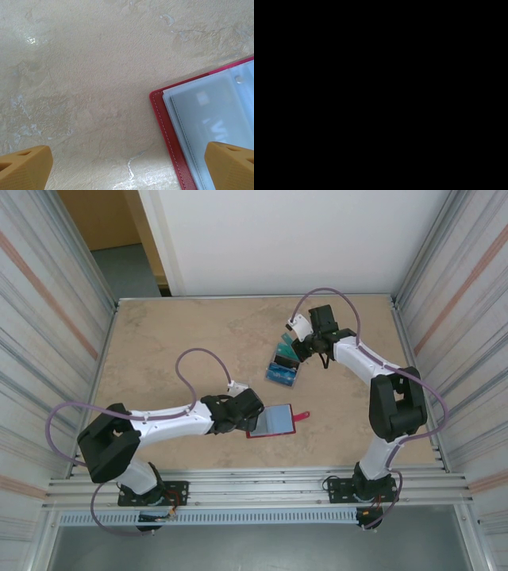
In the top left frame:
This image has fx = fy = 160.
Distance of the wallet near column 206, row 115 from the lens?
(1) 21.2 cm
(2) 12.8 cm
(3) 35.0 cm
2
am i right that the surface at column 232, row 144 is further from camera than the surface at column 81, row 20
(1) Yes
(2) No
2
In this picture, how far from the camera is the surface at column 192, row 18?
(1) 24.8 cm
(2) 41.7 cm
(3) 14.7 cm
3
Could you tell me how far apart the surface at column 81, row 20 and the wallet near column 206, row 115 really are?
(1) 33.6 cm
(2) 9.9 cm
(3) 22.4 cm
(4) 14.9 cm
4
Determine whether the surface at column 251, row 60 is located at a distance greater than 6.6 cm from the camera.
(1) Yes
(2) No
1
